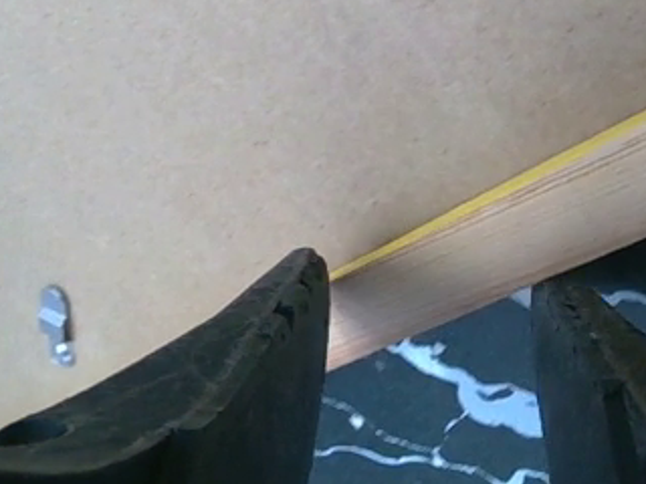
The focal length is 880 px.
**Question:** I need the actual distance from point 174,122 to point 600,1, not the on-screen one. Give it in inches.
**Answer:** 3.5 in

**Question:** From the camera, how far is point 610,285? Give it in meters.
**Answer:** 0.147 m

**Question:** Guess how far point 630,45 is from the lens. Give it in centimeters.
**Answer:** 11.7 cm

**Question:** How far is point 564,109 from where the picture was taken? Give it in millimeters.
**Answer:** 128 mm

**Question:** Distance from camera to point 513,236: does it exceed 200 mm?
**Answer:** no

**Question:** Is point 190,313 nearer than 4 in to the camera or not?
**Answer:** no

